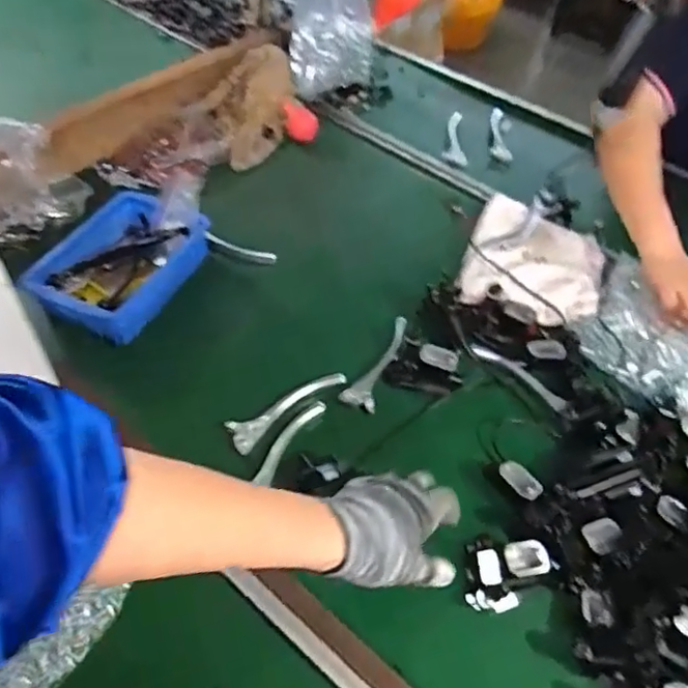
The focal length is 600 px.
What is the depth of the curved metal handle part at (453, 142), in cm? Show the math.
Endpoints: (454, 111), (461, 168)
Real size ≈ 9.6 cm
Size in the image = √((461 − 454)² + (168 − 111)²) = 57 px
Depth = focal length × real size / size in the image = 600 × 9.6 / 57 = 101.1 cm
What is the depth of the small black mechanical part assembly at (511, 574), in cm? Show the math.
Endpoints: (465, 571), (552, 571)
Real size ≈ 8.0 cm
Size in the image = 552 − 465 = 87 px
Depth = focal length × real size / size in the image = 600 × 8.0 / 87 = 55.2 cm
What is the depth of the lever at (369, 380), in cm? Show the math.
Endpoints: (397, 317), (359, 408)
Real size ≈ 11.8 cm
Size in the image = √((397 − 359)² + (408 − 317)²) = 99 px
Depth = focal length × real size / size in the image = 600 × 11.8 / 99 = 71.5 cm
